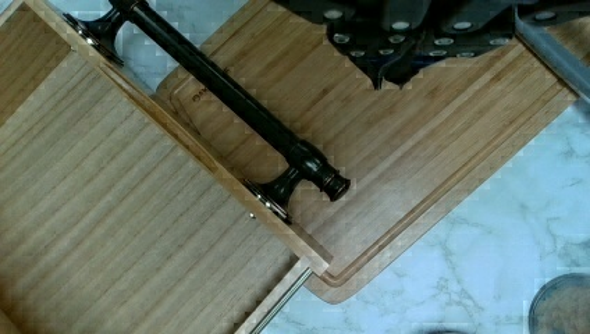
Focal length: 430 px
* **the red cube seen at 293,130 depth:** Not found
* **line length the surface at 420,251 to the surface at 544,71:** 210 mm
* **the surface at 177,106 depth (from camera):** 451 mm
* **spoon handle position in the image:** Not in this picture
